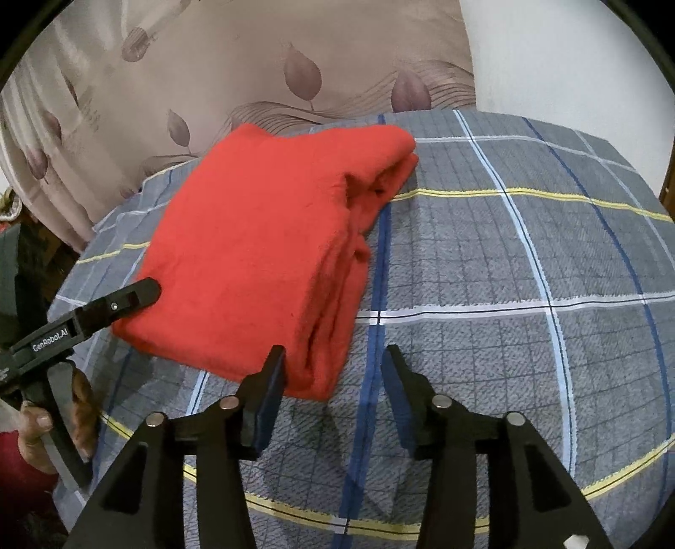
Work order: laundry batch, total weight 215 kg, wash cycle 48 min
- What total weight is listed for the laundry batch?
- 215 kg
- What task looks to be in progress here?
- Folding a cloth
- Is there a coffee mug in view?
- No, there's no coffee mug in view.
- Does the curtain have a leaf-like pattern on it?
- Yes, it has leaf-like shapes on it.
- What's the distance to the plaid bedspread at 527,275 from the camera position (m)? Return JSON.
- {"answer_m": 0.126}
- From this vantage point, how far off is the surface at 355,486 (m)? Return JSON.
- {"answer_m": 0.088}
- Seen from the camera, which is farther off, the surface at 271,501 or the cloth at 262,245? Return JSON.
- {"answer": "cloth at 262,245"}
